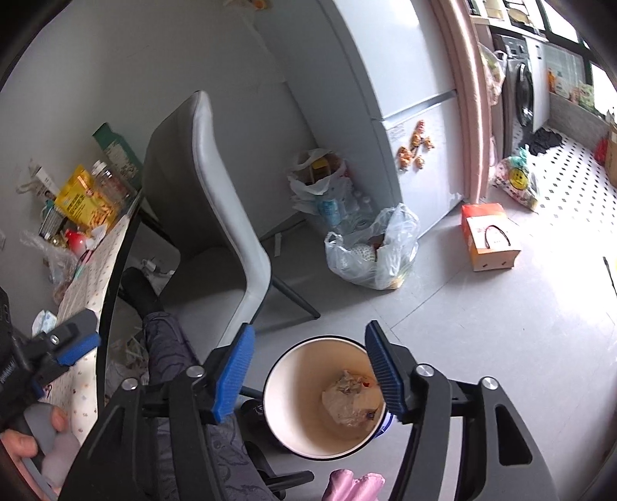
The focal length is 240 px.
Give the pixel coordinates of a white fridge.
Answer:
[405, 77]

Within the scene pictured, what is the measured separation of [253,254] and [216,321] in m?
0.19

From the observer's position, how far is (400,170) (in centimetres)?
68.7

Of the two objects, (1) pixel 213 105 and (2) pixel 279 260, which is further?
(2) pixel 279 260

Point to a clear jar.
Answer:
[112,185]

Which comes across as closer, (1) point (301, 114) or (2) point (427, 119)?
(2) point (427, 119)

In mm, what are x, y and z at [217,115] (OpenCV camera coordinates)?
(-383, -630, 802)

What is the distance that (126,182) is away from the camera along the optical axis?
0.65m

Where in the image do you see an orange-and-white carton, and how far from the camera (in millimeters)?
(488, 239), 700 millimeters

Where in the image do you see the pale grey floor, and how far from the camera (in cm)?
[444, 328], 71.5 cm

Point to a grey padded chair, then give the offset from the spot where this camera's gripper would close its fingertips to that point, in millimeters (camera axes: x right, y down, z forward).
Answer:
[216, 216], offset (-188, -134, 321)

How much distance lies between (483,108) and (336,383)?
1.10 metres

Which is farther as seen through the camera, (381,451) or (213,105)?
(213,105)

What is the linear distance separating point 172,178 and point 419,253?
0.97m

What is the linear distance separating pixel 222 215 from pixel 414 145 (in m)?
0.62

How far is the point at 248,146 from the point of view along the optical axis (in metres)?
0.95

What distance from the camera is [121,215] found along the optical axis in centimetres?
62.8

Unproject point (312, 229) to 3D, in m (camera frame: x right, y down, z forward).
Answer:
(0.020, -0.187, 1.266)

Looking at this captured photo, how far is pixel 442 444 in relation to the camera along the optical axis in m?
0.04

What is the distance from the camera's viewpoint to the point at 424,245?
0.94 m

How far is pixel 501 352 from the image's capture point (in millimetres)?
563

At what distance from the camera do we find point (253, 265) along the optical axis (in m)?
0.56
